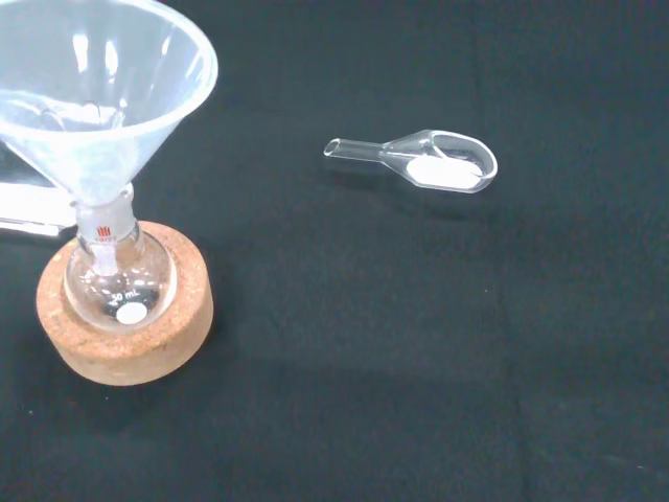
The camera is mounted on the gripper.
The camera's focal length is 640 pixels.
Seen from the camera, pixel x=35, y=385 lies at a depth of 13 inches.
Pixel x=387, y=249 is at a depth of 15 inches.
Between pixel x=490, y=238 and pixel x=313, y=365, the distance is 5 inches.
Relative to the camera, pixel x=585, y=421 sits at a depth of 13 inches.
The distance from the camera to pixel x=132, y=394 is 13 inches.
